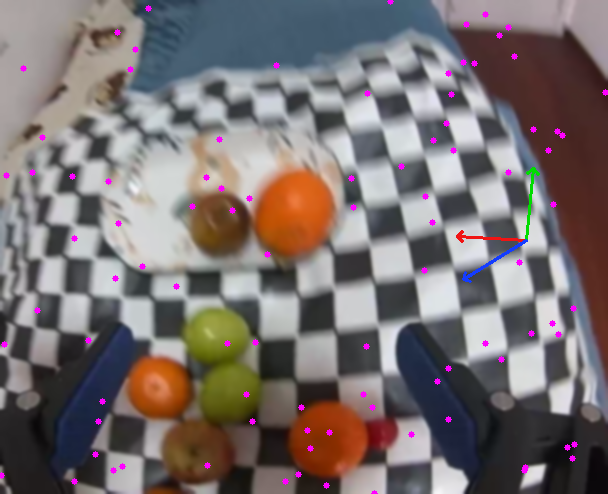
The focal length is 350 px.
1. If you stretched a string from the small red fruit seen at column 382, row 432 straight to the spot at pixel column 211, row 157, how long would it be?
0.318 m.
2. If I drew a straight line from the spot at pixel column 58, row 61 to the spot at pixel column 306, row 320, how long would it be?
1.474 m.
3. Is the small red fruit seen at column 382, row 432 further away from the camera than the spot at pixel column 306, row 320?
No.
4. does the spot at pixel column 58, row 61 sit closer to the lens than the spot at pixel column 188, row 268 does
No.
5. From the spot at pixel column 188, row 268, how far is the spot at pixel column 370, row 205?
0.192 m.
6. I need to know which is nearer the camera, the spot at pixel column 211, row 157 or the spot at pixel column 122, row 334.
The spot at pixel column 122, row 334.
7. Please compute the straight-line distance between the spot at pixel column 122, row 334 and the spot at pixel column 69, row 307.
0.297 m.
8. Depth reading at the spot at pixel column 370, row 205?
0.352 m.
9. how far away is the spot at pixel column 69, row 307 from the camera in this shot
0.321 m.
